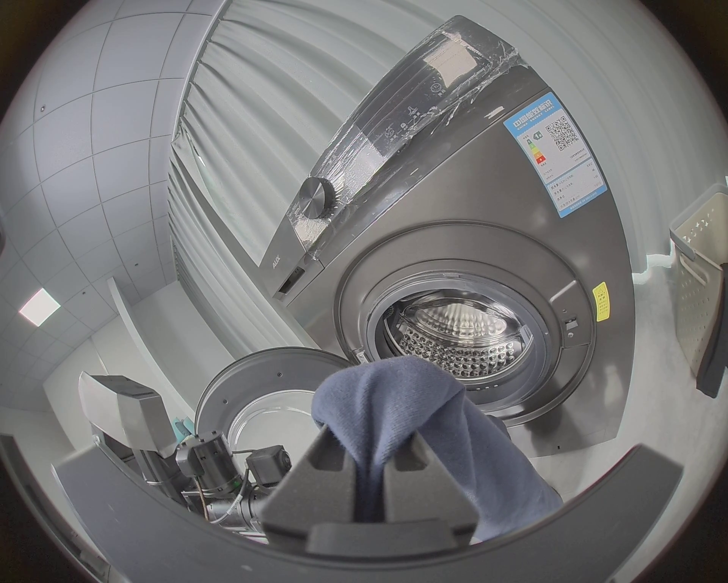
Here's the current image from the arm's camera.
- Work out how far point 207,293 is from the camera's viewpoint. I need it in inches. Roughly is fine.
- 77 in from the camera.
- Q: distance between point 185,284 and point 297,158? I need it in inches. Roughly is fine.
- Best guess: 149 in.
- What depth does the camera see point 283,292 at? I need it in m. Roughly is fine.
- About 0.44 m from the camera.
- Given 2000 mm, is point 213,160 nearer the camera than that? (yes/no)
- yes
